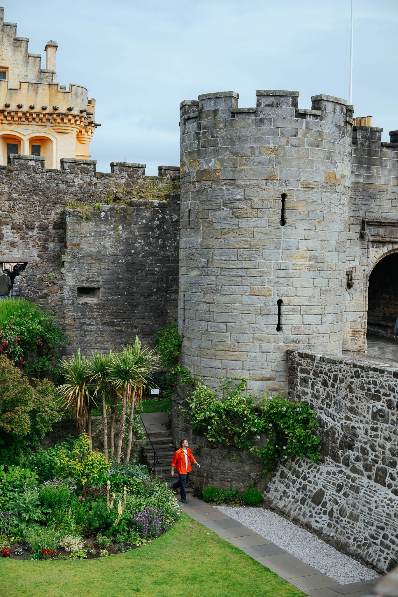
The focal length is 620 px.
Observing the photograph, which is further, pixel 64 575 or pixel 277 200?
pixel 277 200

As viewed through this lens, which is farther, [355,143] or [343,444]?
[355,143]

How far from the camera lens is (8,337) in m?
14.2

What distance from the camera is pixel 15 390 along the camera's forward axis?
39.7 ft

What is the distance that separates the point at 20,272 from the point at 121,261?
2.75m

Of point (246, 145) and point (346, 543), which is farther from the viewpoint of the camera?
point (246, 145)

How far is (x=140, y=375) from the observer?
42.7 ft

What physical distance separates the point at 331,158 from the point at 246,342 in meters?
4.29

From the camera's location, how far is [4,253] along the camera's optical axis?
16.4 meters

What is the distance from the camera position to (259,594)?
9219mm

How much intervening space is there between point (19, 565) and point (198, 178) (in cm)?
824

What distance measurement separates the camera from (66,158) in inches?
663

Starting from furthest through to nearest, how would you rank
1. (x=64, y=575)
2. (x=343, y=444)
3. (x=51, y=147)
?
(x=51, y=147)
(x=343, y=444)
(x=64, y=575)

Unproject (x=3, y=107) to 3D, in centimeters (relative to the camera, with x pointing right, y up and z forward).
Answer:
(-763, 745, 2409)

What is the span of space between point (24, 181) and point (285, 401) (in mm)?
9122

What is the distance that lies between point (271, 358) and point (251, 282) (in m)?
1.63

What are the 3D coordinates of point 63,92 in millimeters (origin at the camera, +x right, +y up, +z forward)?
(-5396, 8205, 24609)

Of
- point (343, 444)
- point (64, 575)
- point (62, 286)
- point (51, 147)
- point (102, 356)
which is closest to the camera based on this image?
point (64, 575)

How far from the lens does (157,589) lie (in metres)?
9.37

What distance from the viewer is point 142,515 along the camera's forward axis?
36.9ft

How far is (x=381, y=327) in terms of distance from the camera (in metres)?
20.3

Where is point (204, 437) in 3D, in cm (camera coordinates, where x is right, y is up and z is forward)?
(12, -305, 1351)

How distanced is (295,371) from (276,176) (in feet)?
13.3
